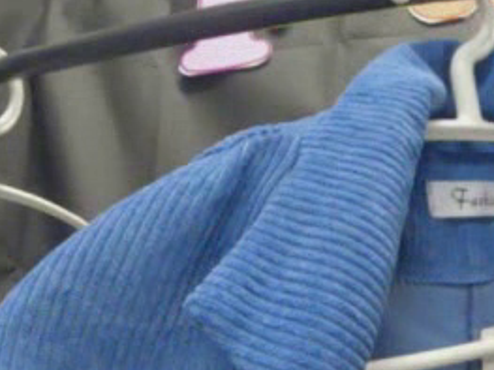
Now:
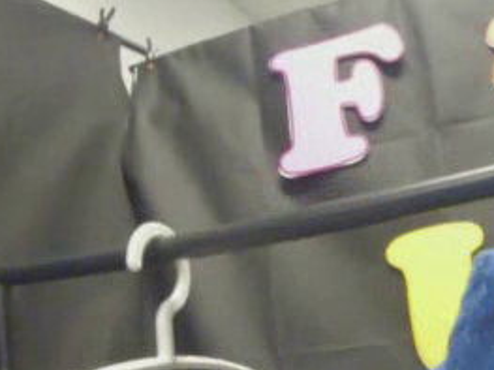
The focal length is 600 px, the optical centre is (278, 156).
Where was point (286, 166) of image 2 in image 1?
[187, 63]
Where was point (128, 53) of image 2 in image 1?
out of view
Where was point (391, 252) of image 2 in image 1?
hidden
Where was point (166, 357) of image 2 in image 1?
out of view
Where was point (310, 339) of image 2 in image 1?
hidden
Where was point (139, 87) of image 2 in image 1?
out of view
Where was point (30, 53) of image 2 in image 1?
out of view
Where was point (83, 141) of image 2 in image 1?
out of view
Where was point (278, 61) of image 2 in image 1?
out of view
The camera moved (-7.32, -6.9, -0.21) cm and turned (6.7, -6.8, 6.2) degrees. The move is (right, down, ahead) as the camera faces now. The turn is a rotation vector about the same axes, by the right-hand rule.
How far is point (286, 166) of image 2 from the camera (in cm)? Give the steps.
Same point in image 1: (187, 63)
Lens distortion: too large to triangulate
Estimated depth ≈ 115.8 cm
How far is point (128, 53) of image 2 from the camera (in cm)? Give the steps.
Same point in image 1: out of view, so can't triangulate
Estimated depth ≈ 155.9 cm
